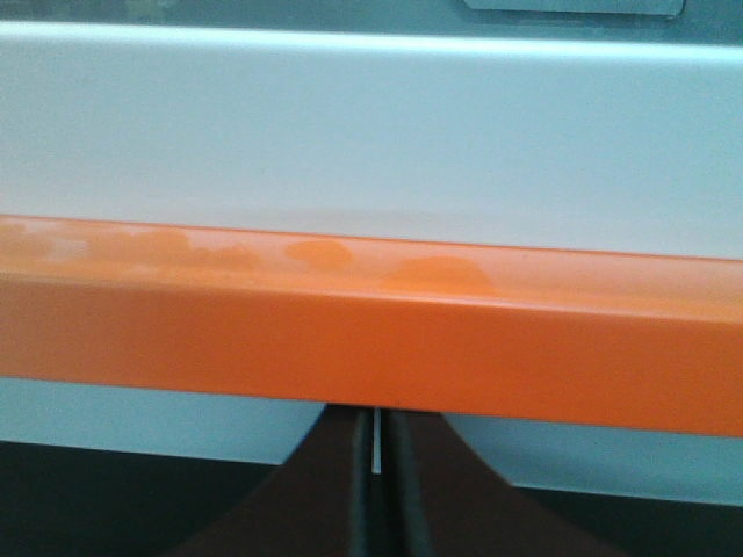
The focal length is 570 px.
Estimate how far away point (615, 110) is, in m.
0.094
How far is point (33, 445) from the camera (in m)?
0.165
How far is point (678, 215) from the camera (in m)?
0.101
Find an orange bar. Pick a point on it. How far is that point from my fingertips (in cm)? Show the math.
Where the fingertips would meet: at (373, 404), depth ≈ 12.0 cm
Orange bar: at (578, 337), depth ≈ 8.8 cm
Ahead = object depth - fingertip depth = 8.8 - 12.0 = -3.2 cm
Right of the fingertips ≈ 3.1 cm
Down from the fingertips ≈ -1.8 cm
Distance = sqrt(ahead^2 + right^2 + down^2) = sqrt((-3.2)^2 + 3.1^2 + (-1.8)^2) = 4.8 cm
